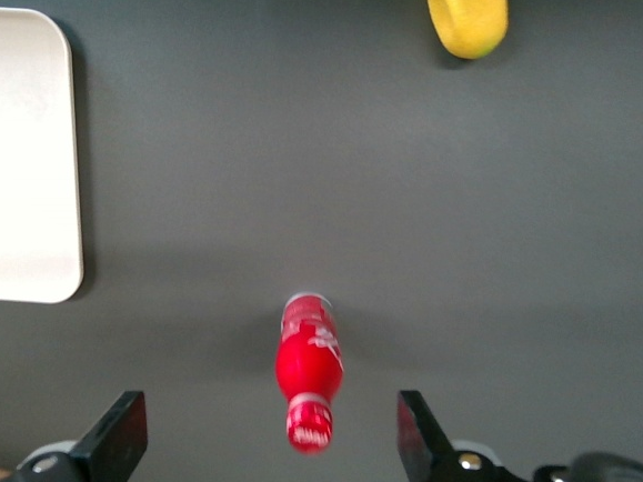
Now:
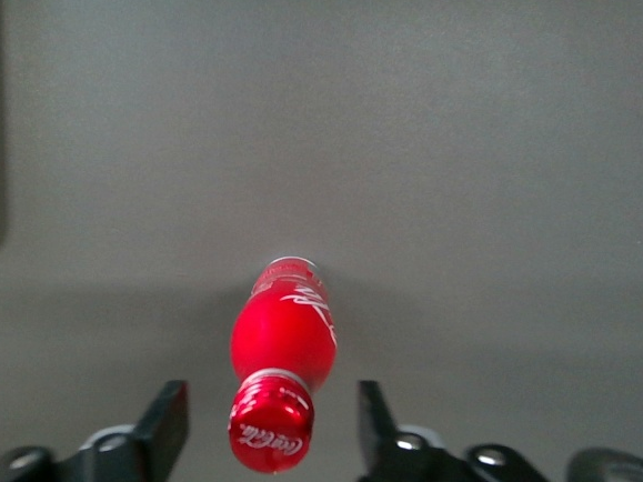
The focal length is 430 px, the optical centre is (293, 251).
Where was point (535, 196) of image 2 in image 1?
[491, 246]
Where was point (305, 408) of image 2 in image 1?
[328, 418]
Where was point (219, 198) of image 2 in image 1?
[254, 252]
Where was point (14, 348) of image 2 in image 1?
[104, 361]
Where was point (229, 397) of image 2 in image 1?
[264, 393]
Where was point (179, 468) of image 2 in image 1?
[228, 444]
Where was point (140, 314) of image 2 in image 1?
[197, 336]
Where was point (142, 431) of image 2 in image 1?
on the gripper
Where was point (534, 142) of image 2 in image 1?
[490, 207]
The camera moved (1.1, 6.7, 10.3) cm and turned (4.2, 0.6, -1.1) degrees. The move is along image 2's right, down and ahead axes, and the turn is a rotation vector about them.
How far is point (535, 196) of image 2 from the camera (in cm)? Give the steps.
Same point in image 1: (491, 246)
Lens distortion: small
Without the rotation = (491, 246) rotated by (-4.2, -0.6, 1.1) degrees = (486, 281)
Disparity in y = 281 - 196 = 85 px
Pixels from centre = 281 - 251 = 30 px
Depth = (focal length × move down - pixels from centre × move ahead) / disparity = (430 × 6.7 - 30 × 10.3) / 85 = (2881 - 309) / 85 = 2572 / 85 = 30.3 cm
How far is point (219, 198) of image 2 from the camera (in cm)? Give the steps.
Same point in image 1: (254, 252)
Lens distortion: small
Without the rotation = (254, 252) rotated by (-4.2, -0.6, 1.1) degrees = (249, 283)
Disparity in y = 283 - 198 = 85 px
Pixels from centre = 283 - 251 = 32 px
Depth = (focal length × move down - pixels from centre × move ahead) / disparity = (430 × 6.7 - 32 × 10.3) / 85 = (2881 - 329.6) / 85 = 2551.4 / 85 = 30.0 cm
